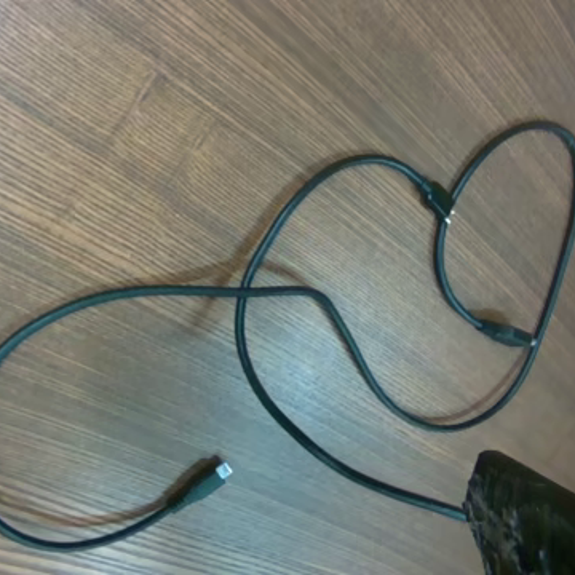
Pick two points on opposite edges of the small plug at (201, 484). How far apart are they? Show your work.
Physical size ≈ 4.4 cm
Edges: (174, 511), (224, 462)
Size in pixels = √((224 − 174)² + (511 − 462)²) = 70 px
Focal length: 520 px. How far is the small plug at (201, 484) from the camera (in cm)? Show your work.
Distance = focal length × physical size / size in pixels = 520 × 4.4 / 70 = 32.7 cm
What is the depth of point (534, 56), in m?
0.329
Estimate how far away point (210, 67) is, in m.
0.257
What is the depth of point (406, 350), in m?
0.364
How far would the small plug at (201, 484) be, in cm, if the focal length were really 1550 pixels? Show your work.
Distance = focal length × physical size / size in pixels = 1550 × 4.4 / 70 = 97.4 cm
